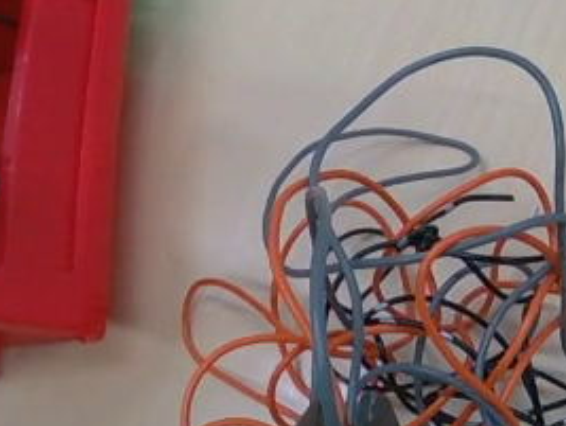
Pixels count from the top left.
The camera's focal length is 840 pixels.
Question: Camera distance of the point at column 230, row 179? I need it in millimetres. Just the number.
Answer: 259

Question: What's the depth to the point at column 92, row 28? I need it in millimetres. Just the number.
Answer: 257

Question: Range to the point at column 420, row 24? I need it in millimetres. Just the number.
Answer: 257

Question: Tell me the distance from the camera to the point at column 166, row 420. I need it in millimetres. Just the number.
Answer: 232

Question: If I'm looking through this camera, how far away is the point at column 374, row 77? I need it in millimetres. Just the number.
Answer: 256

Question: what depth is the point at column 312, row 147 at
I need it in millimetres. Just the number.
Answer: 249

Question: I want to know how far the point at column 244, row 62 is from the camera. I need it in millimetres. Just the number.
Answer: 277

